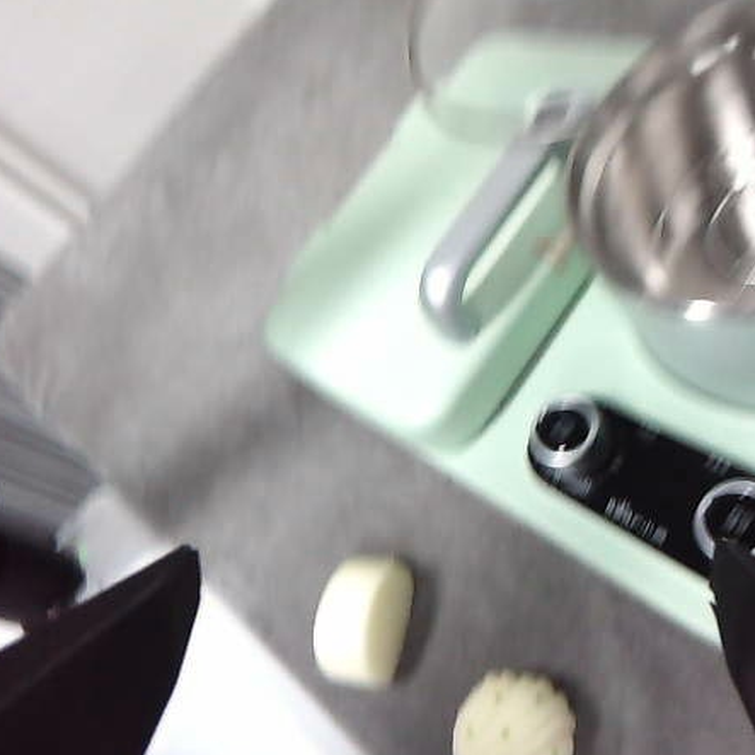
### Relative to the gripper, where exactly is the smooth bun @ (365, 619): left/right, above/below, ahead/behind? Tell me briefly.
4.6 cm left, 18.0 cm down and 21.6 cm forward in the hand's frame.

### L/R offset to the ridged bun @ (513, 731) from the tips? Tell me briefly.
Maybe 2.5 cm right.

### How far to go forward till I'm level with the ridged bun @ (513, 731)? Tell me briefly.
About 15.7 cm.

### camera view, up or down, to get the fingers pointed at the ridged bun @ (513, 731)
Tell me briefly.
Down, in its own frame.

